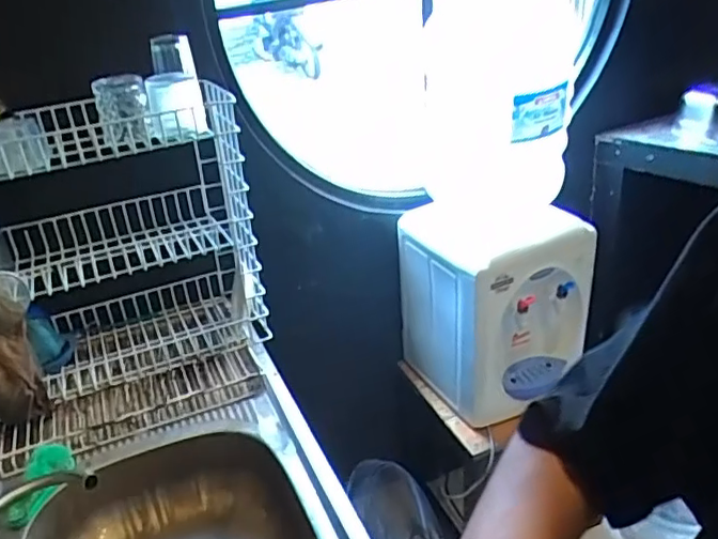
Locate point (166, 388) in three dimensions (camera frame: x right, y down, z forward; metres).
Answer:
(-0.330, 0.204, 1.064)

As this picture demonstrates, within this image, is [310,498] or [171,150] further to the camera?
[171,150]

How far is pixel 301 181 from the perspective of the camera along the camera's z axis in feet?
4.004

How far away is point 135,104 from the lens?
984mm

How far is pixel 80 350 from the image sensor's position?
1.162 m

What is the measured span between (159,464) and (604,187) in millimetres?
1173

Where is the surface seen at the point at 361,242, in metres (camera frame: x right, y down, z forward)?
(0.005, -0.064, 1.506)

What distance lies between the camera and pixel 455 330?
1.452 meters

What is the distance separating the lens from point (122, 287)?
46.61 inches

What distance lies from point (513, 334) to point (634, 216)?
469mm

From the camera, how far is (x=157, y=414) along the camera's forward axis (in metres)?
1.006

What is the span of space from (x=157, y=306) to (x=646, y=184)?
1166 mm

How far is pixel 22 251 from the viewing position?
1104 millimetres

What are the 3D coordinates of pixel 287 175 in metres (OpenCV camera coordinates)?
(-0.134, -0.175, 1.182)

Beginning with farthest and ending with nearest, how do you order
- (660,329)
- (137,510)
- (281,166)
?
(281,166) > (137,510) > (660,329)

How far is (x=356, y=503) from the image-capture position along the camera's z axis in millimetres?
1285

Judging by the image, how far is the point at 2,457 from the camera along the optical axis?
0.921m

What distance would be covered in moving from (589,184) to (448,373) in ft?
1.841

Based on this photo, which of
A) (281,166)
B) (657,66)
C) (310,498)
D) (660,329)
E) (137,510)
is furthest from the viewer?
(657,66)

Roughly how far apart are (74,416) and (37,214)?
1.131ft

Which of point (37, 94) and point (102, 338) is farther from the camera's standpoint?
point (102, 338)

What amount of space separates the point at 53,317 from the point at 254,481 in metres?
0.497

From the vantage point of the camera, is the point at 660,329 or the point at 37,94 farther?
the point at 37,94
